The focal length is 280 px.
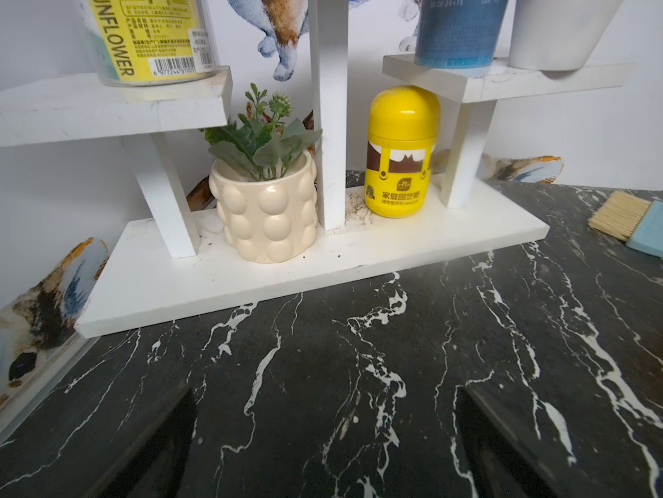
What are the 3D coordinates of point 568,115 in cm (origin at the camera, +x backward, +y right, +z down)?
(-39.4, 33.6, -17.7)

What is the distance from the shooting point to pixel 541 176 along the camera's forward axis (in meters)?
0.443

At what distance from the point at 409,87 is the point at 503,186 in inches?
9.65

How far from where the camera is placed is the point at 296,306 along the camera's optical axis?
0.817 feet

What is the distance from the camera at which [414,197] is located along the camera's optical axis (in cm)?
30.8

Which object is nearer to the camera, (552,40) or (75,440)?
(75,440)

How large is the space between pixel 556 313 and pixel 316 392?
21.2 centimetres

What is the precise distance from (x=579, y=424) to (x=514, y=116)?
0.382 m

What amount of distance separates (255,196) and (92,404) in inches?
6.87

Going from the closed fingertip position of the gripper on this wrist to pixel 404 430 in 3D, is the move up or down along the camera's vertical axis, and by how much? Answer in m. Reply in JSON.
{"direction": "down", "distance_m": 0.057}

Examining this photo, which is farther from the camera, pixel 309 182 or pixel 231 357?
pixel 309 182

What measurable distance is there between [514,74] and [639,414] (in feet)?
0.742

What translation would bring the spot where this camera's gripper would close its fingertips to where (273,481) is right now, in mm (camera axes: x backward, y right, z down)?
(-60, -31, 72)

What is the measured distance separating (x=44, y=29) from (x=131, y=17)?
6.08 inches

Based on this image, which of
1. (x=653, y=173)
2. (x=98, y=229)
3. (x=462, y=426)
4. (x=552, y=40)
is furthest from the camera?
(x=653, y=173)

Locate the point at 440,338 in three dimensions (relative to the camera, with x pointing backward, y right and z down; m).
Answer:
(-0.223, 0.086, 0.067)

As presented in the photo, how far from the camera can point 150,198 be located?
0.780ft

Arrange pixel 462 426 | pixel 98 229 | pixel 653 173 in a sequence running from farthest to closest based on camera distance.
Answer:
pixel 653 173
pixel 98 229
pixel 462 426

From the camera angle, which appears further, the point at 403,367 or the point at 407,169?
the point at 407,169

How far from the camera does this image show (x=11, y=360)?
0.750ft

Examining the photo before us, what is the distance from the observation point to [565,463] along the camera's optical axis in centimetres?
6.2

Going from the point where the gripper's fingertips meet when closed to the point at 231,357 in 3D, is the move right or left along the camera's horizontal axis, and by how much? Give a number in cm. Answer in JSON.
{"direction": "left", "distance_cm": 7.5}

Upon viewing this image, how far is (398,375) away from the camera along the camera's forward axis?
0.660ft

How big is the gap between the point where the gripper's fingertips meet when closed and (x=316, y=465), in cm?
9.5

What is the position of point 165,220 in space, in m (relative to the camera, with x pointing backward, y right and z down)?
(-0.252, -0.152, -0.024)

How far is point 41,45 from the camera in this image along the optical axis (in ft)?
0.767

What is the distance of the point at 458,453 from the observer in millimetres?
166
